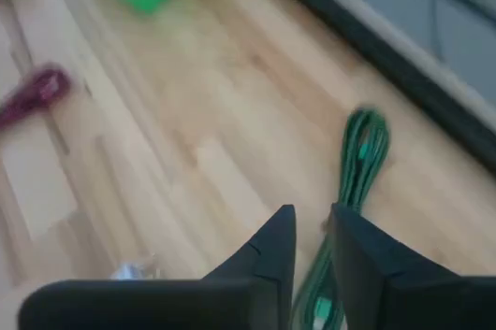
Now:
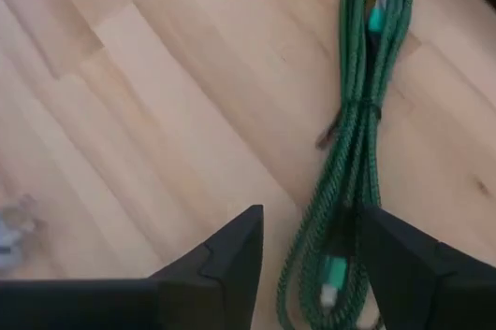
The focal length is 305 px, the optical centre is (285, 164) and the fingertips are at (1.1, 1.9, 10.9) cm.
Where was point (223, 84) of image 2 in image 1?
[270, 191]
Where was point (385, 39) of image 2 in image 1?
[366, 164]
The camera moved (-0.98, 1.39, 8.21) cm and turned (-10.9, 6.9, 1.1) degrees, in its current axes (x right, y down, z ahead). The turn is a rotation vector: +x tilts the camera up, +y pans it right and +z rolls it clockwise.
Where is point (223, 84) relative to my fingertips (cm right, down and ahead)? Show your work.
In image 1: (270, 191)
Lens distortion: small
With the camera's turn undone = (270, 191) rotated by (10.9, -6.9, -1.1) degrees = (233, 133)
Shift in y = 133 - 84 = 49 px
Pixels from centre = 133 - 164 = -31 px
Depth = (focal length * move down - pixels from centre * move ahead) / shift = (305 * 1.39 - (-31) * 8.21) / 49 = (423.95 - (-254.51)) / 49 = 678.46 / 49 = 13.8 cm
Right of the camera = (x - centre x) * depth / focal length = (223 - 285) * 13.8 / 305 = -2.8 cm
Down from the camera = (y - centre y) * depth / focal length = (84 - 164) * 13.8 / 305 = -3.6 cm
Offset = (right, down, depth) - fingertips = (-2.8, -3.6, 13.8) - (1.1, 1.9, 10.9) = (-3.9, -5.5, 2.9) cm
If I closed now, would that point be between the fingertips? no
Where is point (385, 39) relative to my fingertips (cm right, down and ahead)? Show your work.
In image 1: (366, 164)
Lens distortion: small
With the camera's turn undone = (366, 164) rotated by (10.9, -6.9, -1.1) degrees = (328, 105)
Shift in y = 105 - 39 = 66 px
Pixels from centre = 105 - 164 = -59 px
Depth = (focal length * move down - pixels from centre * move ahead) / shift = (305 * 1.39 - (-59) * 8.21) / 66 = (423.95 - (-484.39)) / 66 = 908.34 / 66 = 13.8 cm
Right of the camera = (x - centre x) * depth / focal length = (385 - 285) * 13.8 / 305 = 4.5 cm
Down from the camera = (y - centre y) * depth / focal length = (39 - 164) * 13.8 / 305 = -5.7 cm
Offset = (right, down, depth) - fingertips = (4.5, -5.7, 13.8) - (1.1, 1.9, 10.9) = (3.4, -7.6, 2.9) cm
If I closed now, would that point be between the fingertips? no
